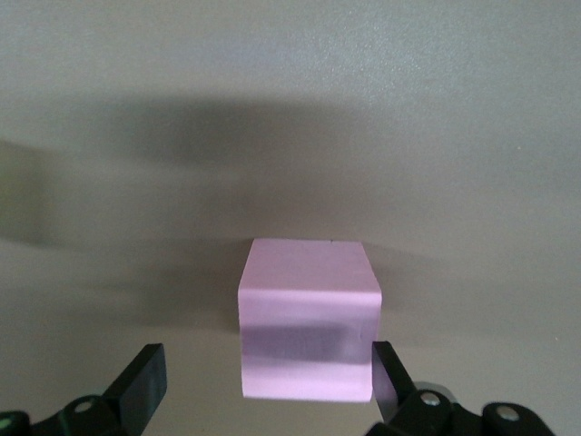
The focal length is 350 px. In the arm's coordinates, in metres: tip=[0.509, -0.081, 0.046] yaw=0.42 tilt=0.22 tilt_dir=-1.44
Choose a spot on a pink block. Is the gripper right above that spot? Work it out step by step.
Pink block: at (310, 294)
Where the gripper would land: (269, 347)
Error right in the image ≈ 0.018 m
Error up in the image ≈ 0.029 m
Image right, in the arm's axes = (cos(yaw), sin(yaw)) = (cos(0.42), sin(0.42)) = (0.913, 0.408)
Image up, in the arm's axes = (-sin(yaw), cos(yaw)) = (-0.408, 0.913)
Move = error right · image right + error up · image up = 0.018 · (0.913, 0.408) + 0.029 · (-0.408, 0.913) = (0.005, 0.034) m
Goal = tip + move = (0.509, -0.081) + (0.005, 0.034) = (0.514, -0.047) m
Distance to move = √(0.005² + 0.034²) = 0.034 m
Lined up (within 0.02 m)? 0.034 ≥ 0.02, so no
